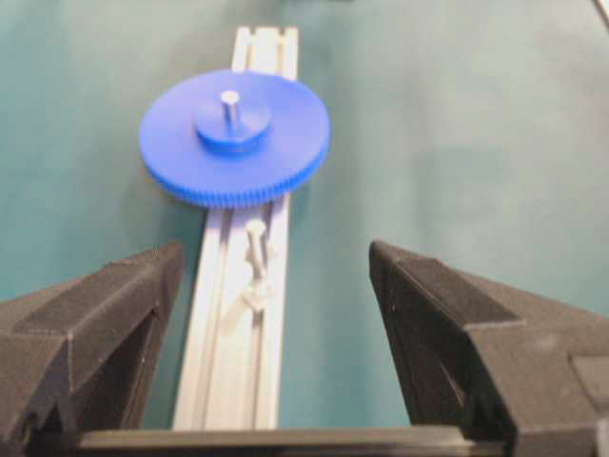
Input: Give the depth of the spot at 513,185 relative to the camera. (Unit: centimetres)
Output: 52.3 centimetres
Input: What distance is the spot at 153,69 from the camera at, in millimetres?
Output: 652 millimetres
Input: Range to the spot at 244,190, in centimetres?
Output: 45.4 centimetres
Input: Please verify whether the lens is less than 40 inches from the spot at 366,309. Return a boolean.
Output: true
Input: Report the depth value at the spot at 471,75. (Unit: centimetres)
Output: 63.3 centimetres
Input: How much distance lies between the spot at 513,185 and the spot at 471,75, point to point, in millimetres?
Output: 164 millimetres
